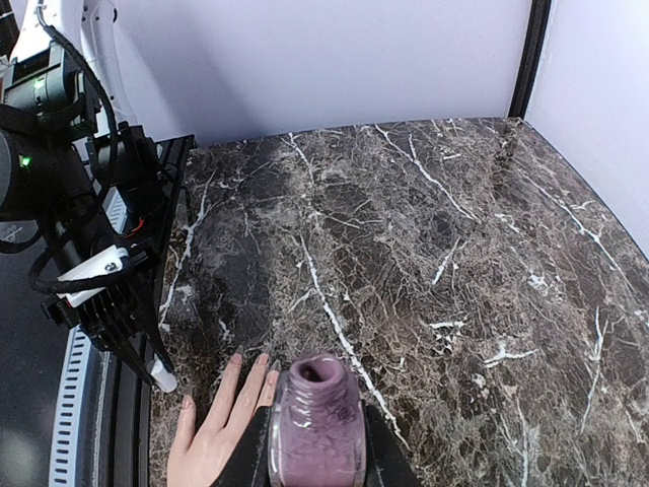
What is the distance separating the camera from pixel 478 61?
23.95 inches

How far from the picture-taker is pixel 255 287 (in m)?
0.394

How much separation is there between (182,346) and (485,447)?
322 mm

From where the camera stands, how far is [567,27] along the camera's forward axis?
18.23 inches

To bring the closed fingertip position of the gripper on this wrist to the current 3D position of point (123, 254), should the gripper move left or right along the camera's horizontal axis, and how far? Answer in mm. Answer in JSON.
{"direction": "left", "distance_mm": 116}

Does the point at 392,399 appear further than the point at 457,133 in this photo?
No

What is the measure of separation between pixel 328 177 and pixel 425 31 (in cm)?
35.8

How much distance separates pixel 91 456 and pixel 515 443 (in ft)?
1.364

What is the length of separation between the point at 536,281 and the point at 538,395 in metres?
0.149

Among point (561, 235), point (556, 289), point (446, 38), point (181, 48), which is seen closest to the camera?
point (556, 289)

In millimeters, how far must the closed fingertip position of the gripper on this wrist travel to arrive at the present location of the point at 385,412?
233

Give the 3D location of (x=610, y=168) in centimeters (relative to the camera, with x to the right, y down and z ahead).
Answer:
(53.4, -13.6, 45.8)

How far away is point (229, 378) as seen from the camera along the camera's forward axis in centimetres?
29.3

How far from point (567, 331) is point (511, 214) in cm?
19.3

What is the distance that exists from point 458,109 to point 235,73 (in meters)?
0.480

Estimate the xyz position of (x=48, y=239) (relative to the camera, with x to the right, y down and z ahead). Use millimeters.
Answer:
(-199, -3, 207)

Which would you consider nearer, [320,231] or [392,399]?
[392,399]

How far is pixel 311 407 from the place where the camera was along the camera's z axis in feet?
0.212

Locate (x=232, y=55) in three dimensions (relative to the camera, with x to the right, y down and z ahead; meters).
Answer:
(-0.146, -0.336, 0.545)

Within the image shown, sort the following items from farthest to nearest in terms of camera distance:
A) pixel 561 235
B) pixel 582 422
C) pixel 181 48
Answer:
1. pixel 181 48
2. pixel 561 235
3. pixel 582 422

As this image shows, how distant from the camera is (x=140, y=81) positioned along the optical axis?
0.540m

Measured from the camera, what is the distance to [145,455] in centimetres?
26.5

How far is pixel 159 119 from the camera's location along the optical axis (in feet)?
1.978

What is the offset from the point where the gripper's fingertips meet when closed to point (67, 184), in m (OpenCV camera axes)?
(-0.181, -0.096, 0.114)

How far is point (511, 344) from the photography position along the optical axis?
0.322 meters

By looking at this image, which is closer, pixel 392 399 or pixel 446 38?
pixel 392 399

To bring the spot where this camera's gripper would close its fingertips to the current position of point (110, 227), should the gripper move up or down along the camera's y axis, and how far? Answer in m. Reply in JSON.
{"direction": "up", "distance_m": 0.065}
